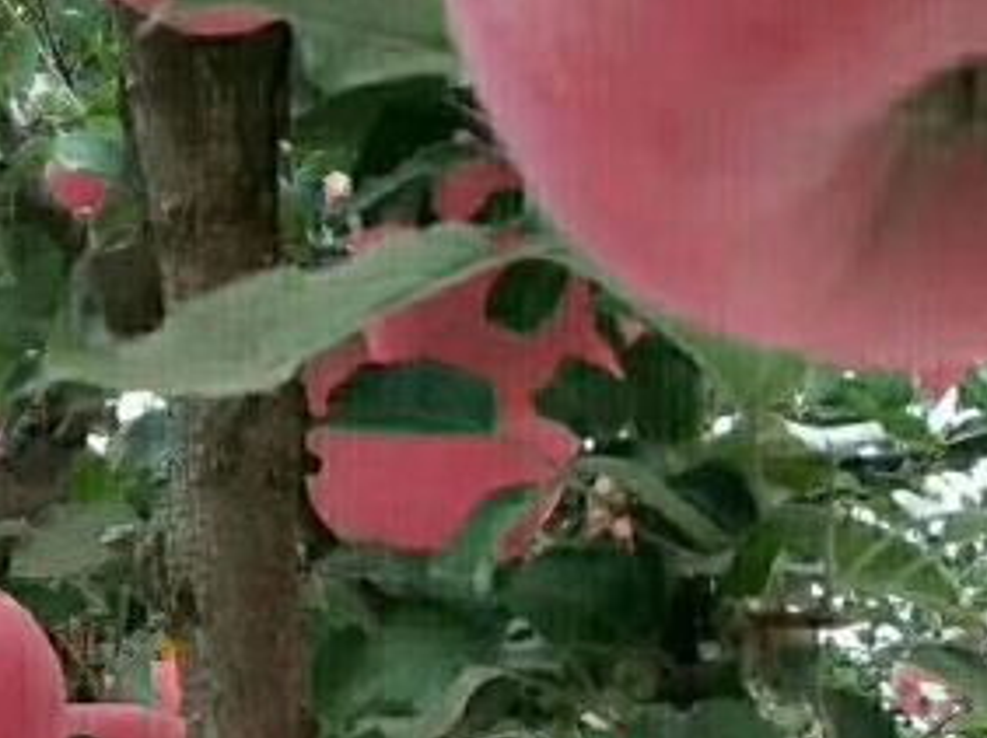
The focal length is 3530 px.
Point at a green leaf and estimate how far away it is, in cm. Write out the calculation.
Position in the image: (281, 320)
Edge pixels: (50, 375), (547, 243)
Apparent size = √((547 − 50)² + (375 − 243)²) = 514 px
True size ≈ 8.8 cm
Depth = focal length × true size ÷ apparent size = 3530 × 8.8 ÷ 514 = 60.4 cm
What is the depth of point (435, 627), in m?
0.777
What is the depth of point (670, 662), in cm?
77.3
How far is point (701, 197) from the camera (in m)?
0.540
